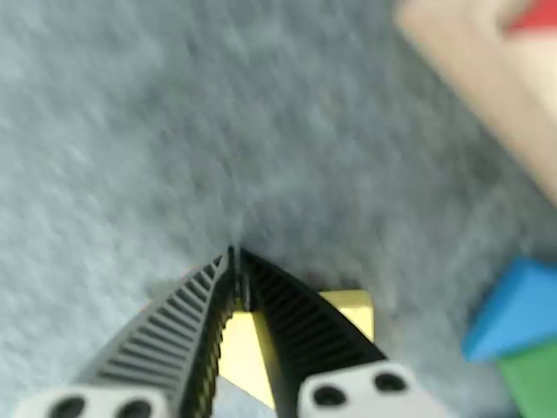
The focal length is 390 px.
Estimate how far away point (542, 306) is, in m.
0.108
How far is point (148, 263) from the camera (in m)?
0.117
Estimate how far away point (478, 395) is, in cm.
12.9
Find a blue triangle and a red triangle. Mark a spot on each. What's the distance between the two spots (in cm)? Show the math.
Blue triangle: at (517, 318), depth ≈ 11.0 cm
Red triangle: at (540, 16), depth ≈ 8.5 cm
Difference in the image plane ≈ 7.3 cm
Depth difference = 11.0 - 8.5 = 2.5 cm
Distance = √(difference in the image plane² + depth difference²) = √(7.3² + 2.5²) = 7.7 cm
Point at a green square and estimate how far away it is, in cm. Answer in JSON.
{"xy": [528, 372], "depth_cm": 11.5}
